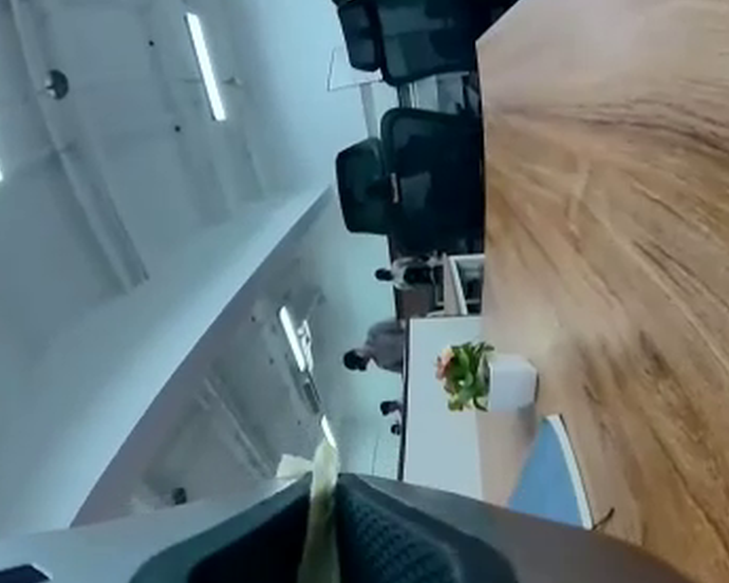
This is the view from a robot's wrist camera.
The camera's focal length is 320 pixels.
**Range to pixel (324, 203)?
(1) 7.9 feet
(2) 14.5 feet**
(2)

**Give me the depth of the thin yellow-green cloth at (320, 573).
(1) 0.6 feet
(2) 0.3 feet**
(2)

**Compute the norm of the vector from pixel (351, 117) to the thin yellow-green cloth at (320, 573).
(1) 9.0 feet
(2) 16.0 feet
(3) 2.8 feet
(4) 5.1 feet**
(2)

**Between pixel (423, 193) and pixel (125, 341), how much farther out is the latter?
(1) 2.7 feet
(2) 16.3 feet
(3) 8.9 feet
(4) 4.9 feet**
(1)

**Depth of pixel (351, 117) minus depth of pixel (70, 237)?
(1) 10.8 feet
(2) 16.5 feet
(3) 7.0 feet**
(3)

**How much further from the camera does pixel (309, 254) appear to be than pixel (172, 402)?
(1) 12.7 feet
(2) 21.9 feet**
(1)

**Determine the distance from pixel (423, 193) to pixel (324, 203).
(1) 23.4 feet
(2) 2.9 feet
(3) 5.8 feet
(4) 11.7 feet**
(4)

